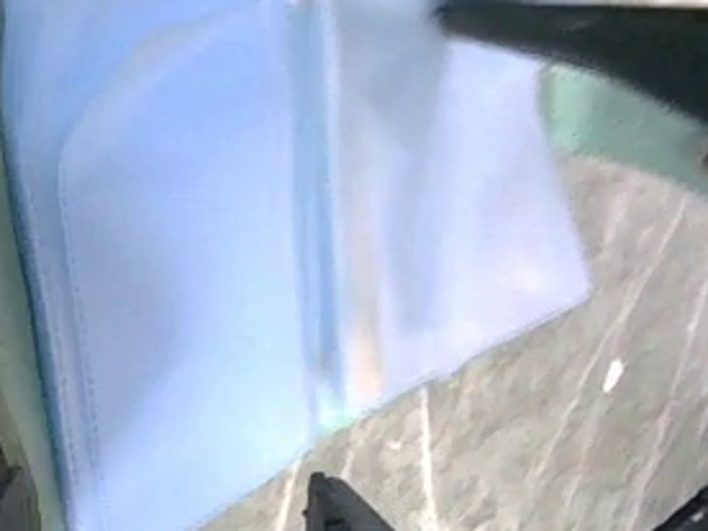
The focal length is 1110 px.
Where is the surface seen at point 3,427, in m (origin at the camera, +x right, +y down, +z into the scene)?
(-0.054, 0.025, 0.164)

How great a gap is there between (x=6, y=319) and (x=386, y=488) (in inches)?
4.62

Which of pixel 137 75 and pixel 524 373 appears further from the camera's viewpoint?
pixel 524 373

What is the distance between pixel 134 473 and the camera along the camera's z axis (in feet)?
0.60

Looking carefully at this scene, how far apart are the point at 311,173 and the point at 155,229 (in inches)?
1.44

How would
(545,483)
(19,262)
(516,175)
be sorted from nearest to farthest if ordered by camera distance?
1. (19,262)
2. (516,175)
3. (545,483)

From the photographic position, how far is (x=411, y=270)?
0.23 meters

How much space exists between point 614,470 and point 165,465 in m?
0.20

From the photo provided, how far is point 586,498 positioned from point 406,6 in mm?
183

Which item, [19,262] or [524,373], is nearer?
[19,262]

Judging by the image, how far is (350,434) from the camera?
237mm

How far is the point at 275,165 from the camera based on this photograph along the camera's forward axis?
19.4 centimetres

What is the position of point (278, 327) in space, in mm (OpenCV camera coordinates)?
(-14, 11, 204)

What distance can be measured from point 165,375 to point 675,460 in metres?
0.25

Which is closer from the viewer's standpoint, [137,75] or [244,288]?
[137,75]

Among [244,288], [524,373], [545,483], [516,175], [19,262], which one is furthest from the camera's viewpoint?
[545,483]

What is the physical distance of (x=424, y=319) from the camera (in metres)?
0.24

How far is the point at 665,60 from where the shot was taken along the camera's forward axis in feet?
0.53

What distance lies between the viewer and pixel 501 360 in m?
0.28

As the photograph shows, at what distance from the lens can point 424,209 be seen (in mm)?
231

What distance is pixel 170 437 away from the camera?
188 millimetres

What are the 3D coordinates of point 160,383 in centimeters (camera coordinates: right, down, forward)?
(-3.3, 2.0, 18.3)
